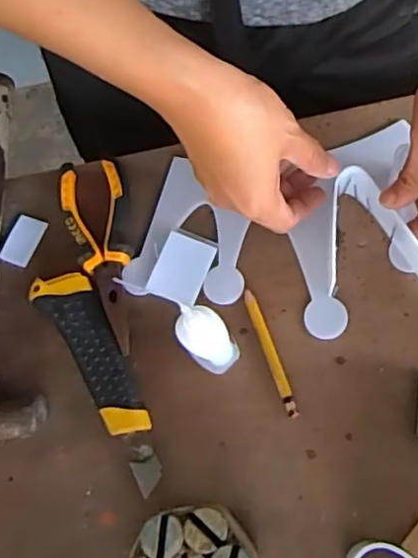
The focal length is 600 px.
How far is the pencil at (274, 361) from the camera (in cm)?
43.7
